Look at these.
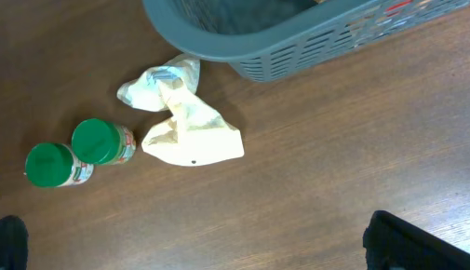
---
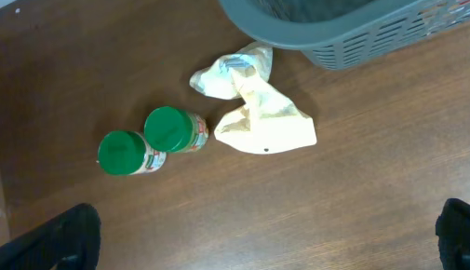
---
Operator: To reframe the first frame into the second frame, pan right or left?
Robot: Left.
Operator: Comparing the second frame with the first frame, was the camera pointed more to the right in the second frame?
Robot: No.
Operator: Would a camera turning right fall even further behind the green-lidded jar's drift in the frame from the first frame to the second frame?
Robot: No.
